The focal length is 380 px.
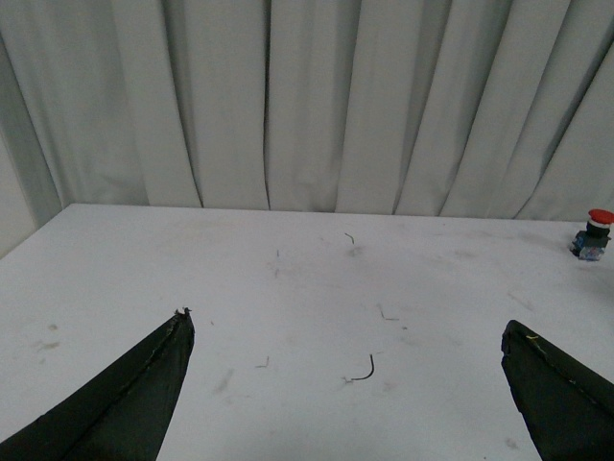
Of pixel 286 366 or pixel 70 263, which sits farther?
pixel 70 263

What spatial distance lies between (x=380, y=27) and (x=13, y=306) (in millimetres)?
580

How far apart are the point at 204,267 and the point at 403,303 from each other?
276 millimetres

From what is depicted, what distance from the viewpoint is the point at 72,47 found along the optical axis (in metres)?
0.53

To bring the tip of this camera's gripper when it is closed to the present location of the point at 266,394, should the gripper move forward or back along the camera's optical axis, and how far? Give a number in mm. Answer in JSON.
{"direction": "forward", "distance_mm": 268}

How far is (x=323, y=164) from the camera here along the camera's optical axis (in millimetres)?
630

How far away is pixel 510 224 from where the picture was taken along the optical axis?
0.69 m

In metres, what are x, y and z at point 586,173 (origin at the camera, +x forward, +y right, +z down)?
(0.639, 0.472, -0.106)

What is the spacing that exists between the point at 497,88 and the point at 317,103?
0.26 m

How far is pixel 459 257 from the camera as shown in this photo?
59.2cm

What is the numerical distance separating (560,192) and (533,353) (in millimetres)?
708

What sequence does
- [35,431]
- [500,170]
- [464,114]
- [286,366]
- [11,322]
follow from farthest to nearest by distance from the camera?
[500,170], [464,114], [11,322], [286,366], [35,431]

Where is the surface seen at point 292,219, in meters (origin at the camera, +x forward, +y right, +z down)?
(0.671, -0.026, -0.029)

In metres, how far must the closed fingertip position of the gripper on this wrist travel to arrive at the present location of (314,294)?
0.40

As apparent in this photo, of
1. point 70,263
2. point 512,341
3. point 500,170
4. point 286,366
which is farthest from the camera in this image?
point 500,170

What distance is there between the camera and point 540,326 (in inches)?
18.59

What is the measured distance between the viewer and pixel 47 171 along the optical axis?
637mm

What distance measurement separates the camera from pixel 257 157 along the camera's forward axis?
0.62 metres

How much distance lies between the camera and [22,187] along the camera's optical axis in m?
0.58

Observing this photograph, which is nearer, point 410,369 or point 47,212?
point 410,369

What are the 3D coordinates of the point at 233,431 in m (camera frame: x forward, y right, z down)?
(0.336, -0.065, 0.173)

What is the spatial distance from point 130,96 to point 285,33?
239 millimetres

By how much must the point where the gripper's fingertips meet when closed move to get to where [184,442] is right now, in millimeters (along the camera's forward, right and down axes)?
(224, -114, 155)

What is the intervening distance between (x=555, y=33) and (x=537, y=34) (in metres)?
0.02

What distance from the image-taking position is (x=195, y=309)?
466mm

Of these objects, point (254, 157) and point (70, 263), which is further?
point (254, 157)

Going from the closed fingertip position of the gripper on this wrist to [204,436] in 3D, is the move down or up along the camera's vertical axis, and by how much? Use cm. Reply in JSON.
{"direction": "down", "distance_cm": 15.3}
